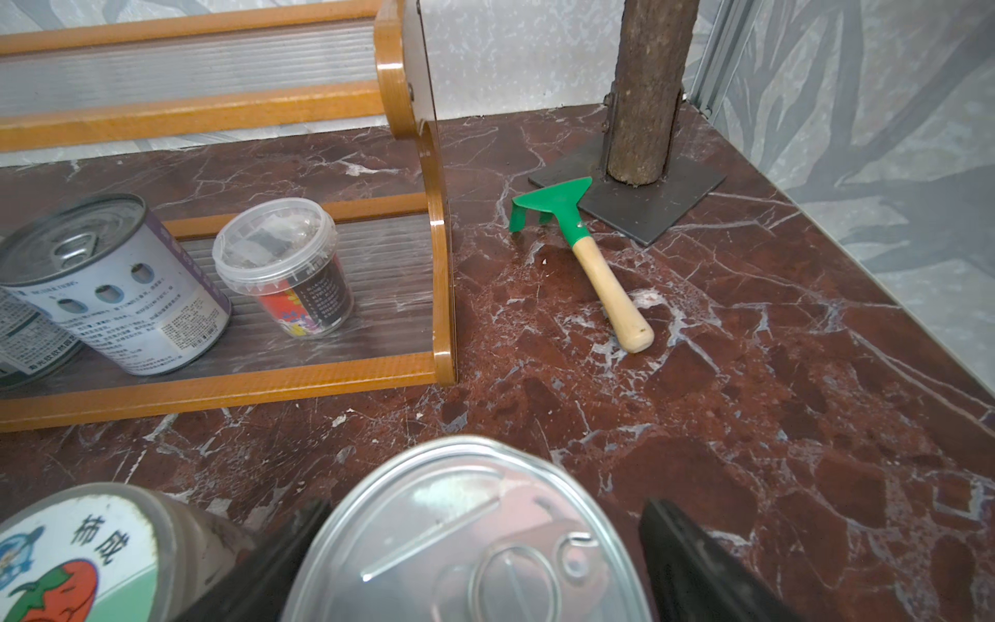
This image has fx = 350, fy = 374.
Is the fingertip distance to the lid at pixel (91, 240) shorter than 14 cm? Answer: No.
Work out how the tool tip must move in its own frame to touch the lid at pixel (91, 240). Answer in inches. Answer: 8.7 in left; 1.4 in up; 4.9 in forward.
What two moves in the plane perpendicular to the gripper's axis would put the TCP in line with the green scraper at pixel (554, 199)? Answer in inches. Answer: 2.1 in right; 1.5 in up.
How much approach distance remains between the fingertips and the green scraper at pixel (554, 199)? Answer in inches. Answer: 9.3 in.
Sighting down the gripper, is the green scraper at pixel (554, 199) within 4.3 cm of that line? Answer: No.
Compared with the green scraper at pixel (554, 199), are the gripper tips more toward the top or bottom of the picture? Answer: Bottom.
